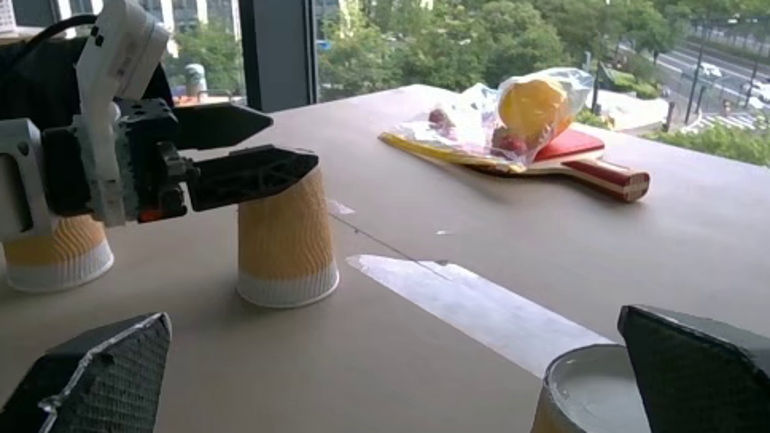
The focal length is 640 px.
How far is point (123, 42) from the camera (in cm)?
29.4
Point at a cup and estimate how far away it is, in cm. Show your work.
Pixel: (288, 269)
Edge pixels: (273, 195), (292, 305)
Apparent size = √((292 − 273)² + (305 − 195)²) = 112 px
Actual size ≈ 7.1 cm
Distance from the camera = focal length × actual size ÷ apparent size = 640 × 7.1 ÷ 112 = 40.6 cm
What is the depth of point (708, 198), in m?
0.525
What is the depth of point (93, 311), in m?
0.405
